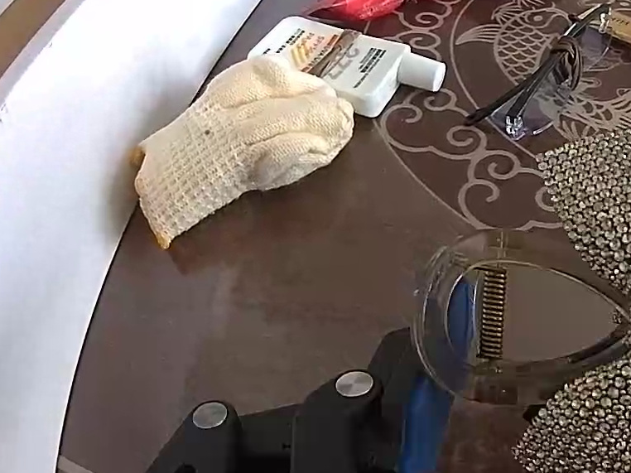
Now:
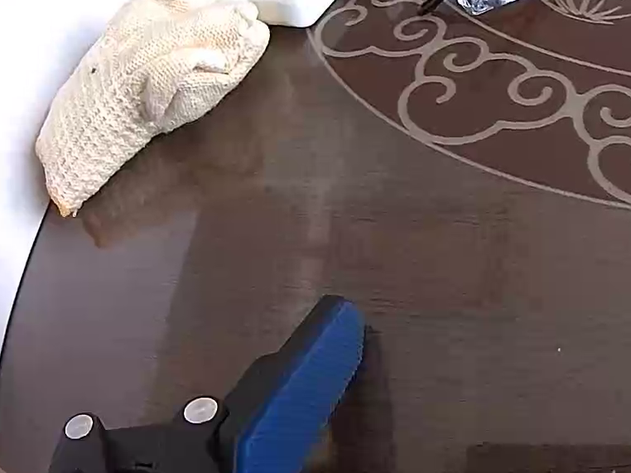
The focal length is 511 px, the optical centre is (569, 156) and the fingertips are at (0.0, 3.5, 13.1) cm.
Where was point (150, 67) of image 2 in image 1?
[270, 144]
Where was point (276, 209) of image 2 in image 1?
[366, 262]
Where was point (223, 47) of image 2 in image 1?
[327, 136]
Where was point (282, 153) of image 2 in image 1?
[360, 219]
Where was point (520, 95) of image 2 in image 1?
[543, 203]
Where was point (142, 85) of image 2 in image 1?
[260, 157]
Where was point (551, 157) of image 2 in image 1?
[566, 248]
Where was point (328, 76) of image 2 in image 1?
[397, 163]
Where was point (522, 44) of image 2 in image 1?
[542, 162]
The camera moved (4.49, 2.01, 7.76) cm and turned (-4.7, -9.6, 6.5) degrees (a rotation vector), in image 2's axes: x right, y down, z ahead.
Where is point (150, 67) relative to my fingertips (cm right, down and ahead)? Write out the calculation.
Match in image 1: (270, 144)
Lens distortion: too large to triangulate
Depth by eye ≈ 12.1 cm
Right of the camera ≈ -13.4 cm
Down from the camera ≈ -2.9 cm
From the fingertips = (right, down, depth) - fingertips = (-13.4, -2.9, 12.1) - (0.0, 3.5, 13.1) = (-13.4, -6.4, -1.0) cm
Would closing now pinch that exact spot? no
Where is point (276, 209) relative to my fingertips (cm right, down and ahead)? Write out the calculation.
Match in image 1: (366, 262)
Lens distortion: too large to triangulate
Depth by eye ≈ 13.4 cm
Right of the camera ≈ -8.7 cm
Down from the camera ≈ 1.6 cm
From the fingertips = (right, down, depth) - fingertips = (-8.7, 1.6, 13.4) - (0.0, 3.5, 13.1) = (-8.7, -1.9, 0.3) cm
Would closing now pinch that exact spot? no
